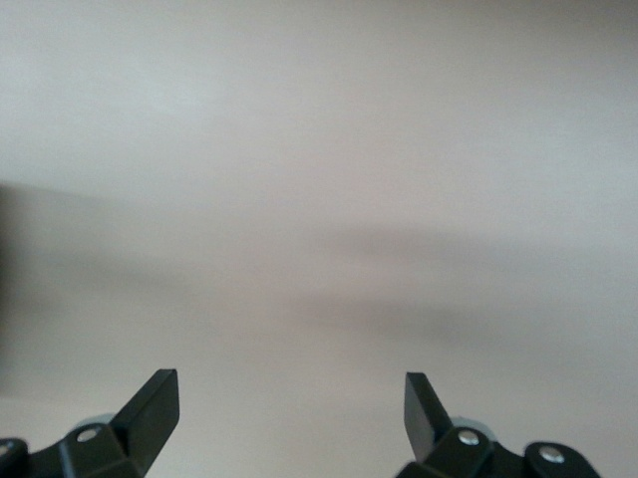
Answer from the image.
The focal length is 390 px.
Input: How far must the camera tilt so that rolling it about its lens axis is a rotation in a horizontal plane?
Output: 11 degrees
